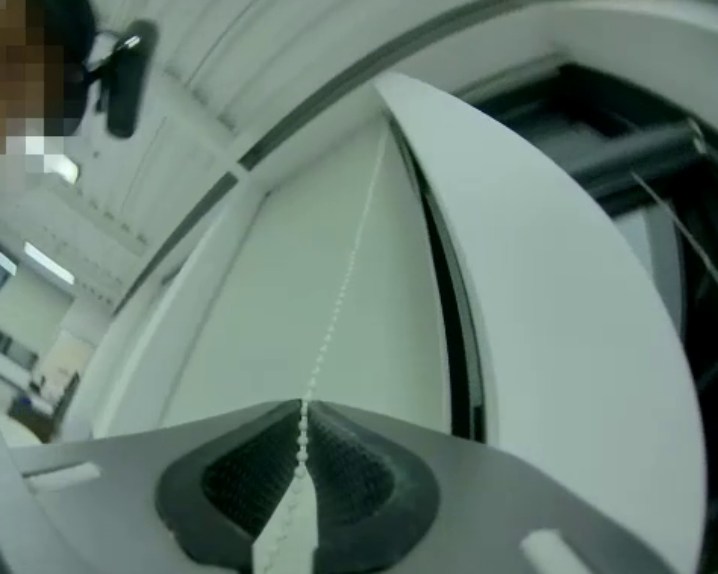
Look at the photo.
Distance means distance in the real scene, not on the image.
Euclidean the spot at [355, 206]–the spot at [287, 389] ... 43.4 cm.
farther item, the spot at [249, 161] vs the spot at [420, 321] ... The spot at [249, 161].
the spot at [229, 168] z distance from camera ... 105.2 cm.
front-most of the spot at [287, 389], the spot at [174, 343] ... The spot at [287, 389].
